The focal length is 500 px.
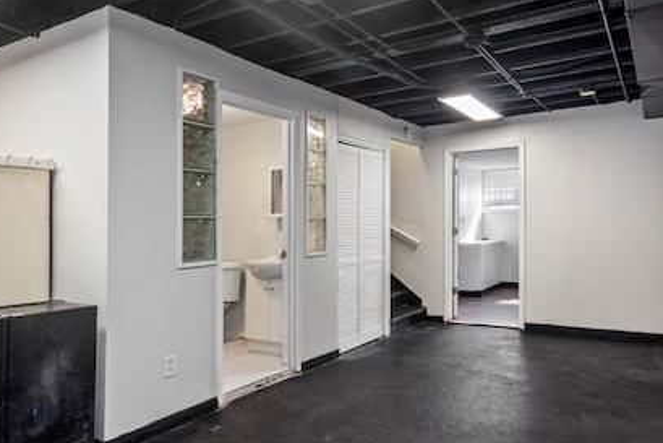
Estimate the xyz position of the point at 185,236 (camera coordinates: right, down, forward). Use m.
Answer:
(-0.98, 0.10, 3.39)

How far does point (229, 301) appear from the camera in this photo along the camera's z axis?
5181 millimetres

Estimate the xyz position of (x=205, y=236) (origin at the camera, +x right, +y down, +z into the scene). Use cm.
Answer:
(-89, 11, 355)

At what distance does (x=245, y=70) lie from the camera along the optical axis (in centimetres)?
392

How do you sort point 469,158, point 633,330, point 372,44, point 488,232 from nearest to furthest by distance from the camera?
point 372,44 → point 633,330 → point 469,158 → point 488,232

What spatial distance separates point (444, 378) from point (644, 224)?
2.97 m

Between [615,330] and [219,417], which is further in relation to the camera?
[615,330]

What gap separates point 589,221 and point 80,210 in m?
5.12

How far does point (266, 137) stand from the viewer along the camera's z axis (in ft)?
18.5

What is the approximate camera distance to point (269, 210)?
5593mm

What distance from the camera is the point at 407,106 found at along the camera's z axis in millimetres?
5500

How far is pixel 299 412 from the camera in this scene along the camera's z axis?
3418mm

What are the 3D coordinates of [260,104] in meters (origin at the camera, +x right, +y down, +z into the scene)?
(-0.56, -0.91, 4.03)

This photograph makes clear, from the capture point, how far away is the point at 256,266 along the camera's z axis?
488 cm

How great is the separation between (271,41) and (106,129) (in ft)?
4.35

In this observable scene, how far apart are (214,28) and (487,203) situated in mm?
8266

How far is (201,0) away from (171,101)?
0.65 meters

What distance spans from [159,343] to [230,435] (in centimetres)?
72

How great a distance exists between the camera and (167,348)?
316 cm

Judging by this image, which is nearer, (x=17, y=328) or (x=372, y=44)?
(x=17, y=328)

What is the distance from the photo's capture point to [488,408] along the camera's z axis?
136 inches

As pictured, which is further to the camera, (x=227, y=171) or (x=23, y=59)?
(x=227, y=171)

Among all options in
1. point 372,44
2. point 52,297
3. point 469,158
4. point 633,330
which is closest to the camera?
point 52,297
